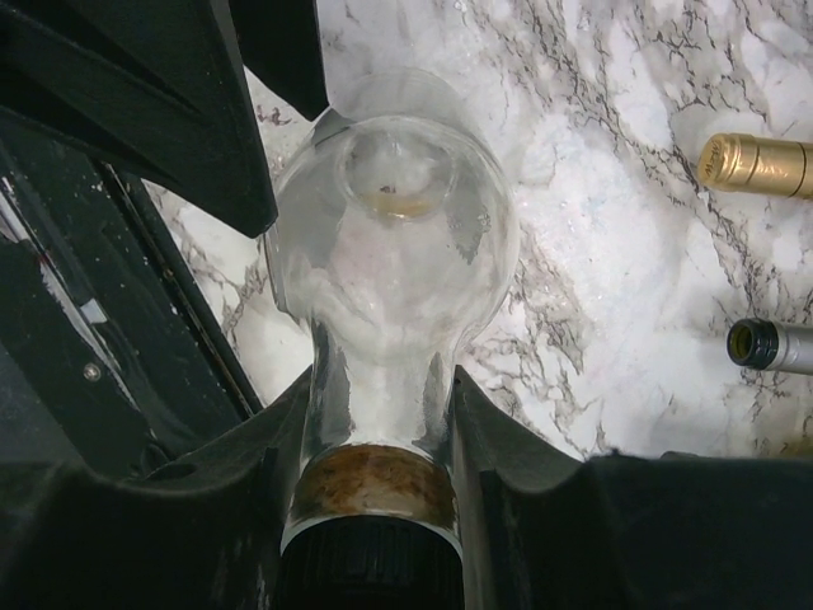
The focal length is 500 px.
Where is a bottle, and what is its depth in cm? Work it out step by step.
Pixel: (738, 162)
Edge pixels: (754, 192), (759, 137)
Size in pixels = sqrt((759 - 754)^2 + (192 - 137)^2) = 55 px
True size: about 2.7 cm
Distance from the camera = focal length * true size / size in pixels = 500 * 2.7 / 55 = 24.5 cm
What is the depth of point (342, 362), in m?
0.12
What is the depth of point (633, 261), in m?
0.31
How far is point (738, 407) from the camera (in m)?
0.33
